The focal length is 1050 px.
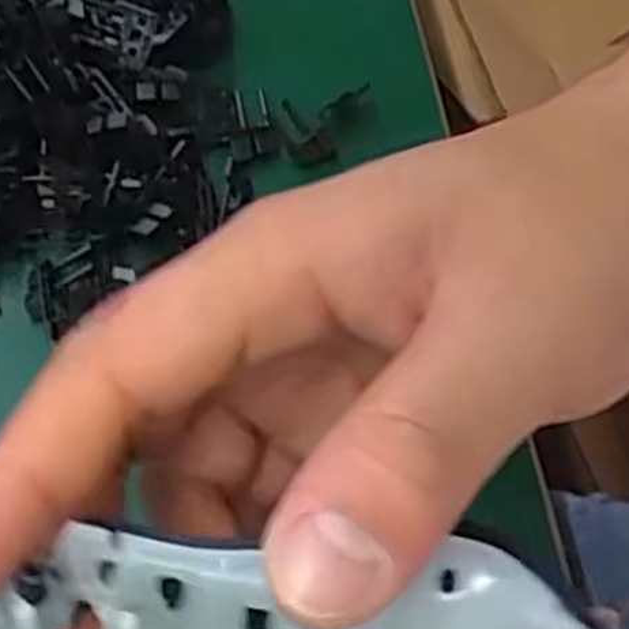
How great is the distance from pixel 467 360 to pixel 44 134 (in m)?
0.237

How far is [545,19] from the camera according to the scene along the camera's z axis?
4.029 feet

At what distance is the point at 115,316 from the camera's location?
18.8 cm

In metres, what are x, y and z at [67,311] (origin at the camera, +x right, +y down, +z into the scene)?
(-0.080, -0.001, 0.337)

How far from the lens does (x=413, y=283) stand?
19.5 centimetres

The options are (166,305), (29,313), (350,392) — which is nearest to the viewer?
(166,305)

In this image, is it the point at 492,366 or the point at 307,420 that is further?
the point at 307,420

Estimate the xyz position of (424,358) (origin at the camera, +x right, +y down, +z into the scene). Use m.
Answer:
(0.018, 0.008, 0.183)

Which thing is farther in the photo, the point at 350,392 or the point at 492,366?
the point at 350,392

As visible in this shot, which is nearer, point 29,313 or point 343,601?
point 343,601

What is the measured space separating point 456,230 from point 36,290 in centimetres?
19.3

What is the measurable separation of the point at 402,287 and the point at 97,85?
234 mm

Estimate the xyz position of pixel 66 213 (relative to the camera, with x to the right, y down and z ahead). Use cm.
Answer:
(-8.5, -3.5, 35.6)

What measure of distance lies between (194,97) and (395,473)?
26.4 cm

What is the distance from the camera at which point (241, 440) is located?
0.765 ft

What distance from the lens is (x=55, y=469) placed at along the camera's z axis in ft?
0.586

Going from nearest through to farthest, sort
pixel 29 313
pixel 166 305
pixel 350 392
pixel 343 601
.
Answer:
pixel 343 601 → pixel 166 305 → pixel 350 392 → pixel 29 313

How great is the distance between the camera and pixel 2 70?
1.218 ft

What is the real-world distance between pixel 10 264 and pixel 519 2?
93.6 cm

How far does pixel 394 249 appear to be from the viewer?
194mm

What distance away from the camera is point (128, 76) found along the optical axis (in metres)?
0.405

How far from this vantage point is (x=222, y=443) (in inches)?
9.10

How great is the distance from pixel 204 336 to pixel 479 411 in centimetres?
5.0
